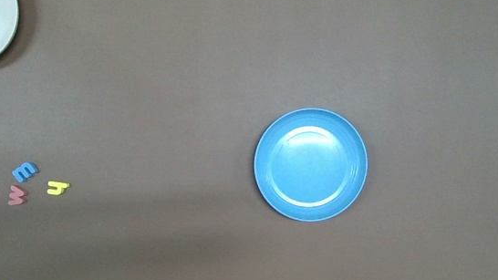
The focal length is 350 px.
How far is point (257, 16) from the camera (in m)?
0.606
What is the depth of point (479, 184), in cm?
64.4
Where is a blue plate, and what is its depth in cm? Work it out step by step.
Position in the image: (311, 155)
Opposite edges: (254, 165), (367, 165)
Apparent span = 367 - 254 = 113 px
Physical span ≈ 19.6 cm
Distance = focal length · physical span / apparent span = 350 · 19.6 / 113 = 60.7 cm
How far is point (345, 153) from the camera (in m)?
0.629
